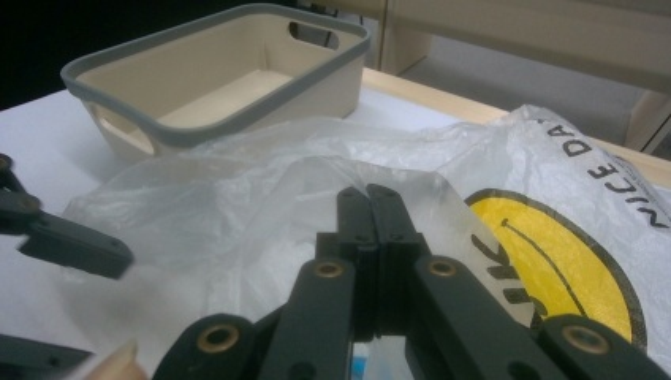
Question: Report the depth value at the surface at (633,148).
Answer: Roughly 57.0 in.

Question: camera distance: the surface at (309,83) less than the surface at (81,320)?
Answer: No.

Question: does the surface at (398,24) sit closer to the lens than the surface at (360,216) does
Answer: No.

